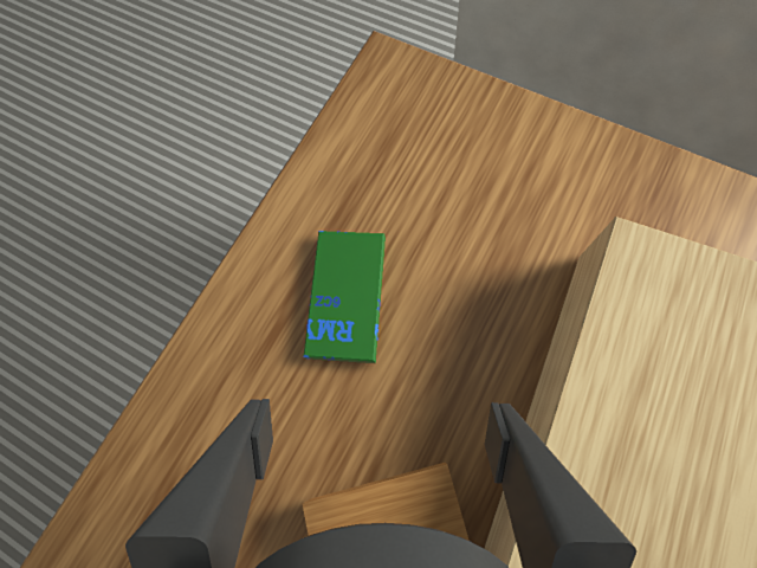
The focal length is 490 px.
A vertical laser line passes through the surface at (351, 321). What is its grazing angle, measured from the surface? about 90 deg
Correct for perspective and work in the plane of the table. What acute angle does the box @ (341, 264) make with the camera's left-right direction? about 86 deg
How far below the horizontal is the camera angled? about 72 deg
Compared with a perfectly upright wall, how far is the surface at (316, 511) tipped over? about 90 deg
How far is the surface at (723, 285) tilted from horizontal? about 0 deg
